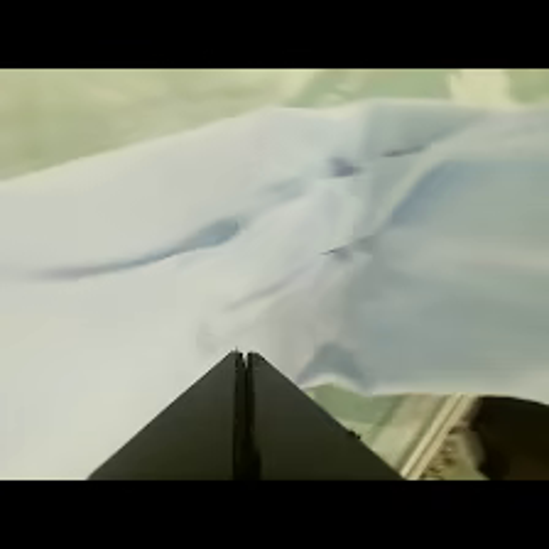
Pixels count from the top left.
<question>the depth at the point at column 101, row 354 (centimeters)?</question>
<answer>Approximately 27.8 centimeters.</answer>
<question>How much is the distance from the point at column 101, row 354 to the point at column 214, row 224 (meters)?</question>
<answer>Approximately 0.086 meters.</answer>
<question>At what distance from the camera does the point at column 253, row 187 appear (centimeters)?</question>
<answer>Approximately 31.7 centimeters.</answer>
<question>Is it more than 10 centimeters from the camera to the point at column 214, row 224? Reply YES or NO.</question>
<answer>YES.</answer>
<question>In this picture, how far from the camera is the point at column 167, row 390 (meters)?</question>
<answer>Approximately 0.311 meters.</answer>
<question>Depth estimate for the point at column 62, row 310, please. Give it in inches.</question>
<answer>Approximately 10.2 inches.</answer>
